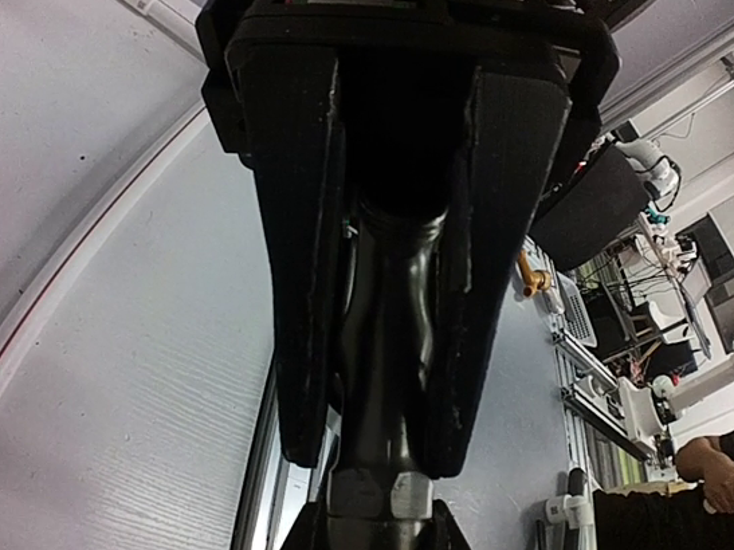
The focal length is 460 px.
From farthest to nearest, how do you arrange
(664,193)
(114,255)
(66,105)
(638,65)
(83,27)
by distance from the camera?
(664,193)
(638,65)
(83,27)
(66,105)
(114,255)

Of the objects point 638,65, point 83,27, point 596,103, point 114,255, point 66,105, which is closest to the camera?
point 596,103

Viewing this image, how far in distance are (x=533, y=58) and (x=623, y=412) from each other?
2.975 feet

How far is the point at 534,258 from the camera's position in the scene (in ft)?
2.897

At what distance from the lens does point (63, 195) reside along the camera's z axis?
0.314 metres

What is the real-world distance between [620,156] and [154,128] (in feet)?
4.269

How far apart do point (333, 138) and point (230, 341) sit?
0.318 m

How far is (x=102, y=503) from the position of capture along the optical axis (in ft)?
0.769

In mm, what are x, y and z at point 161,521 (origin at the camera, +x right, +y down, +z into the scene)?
(-139, 164, 255)

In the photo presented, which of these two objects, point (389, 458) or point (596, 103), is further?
point (596, 103)

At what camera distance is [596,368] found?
0.791 meters

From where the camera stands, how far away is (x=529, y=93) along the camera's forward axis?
80 millimetres

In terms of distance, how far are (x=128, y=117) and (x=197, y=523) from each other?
37.2cm

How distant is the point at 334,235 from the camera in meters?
0.081

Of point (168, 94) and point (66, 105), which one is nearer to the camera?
point (66, 105)

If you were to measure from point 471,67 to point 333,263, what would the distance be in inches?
1.89

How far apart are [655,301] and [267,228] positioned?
374.8cm

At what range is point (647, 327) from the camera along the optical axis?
3.010 m

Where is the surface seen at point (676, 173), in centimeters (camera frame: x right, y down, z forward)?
(130.9, -43.7, 160.0)

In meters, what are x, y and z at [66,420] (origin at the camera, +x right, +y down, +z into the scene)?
(-0.197, 0.094, 0.245)

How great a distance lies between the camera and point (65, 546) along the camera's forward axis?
20.3cm

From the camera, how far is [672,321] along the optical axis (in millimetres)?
2875

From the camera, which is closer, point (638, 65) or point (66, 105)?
point (66, 105)
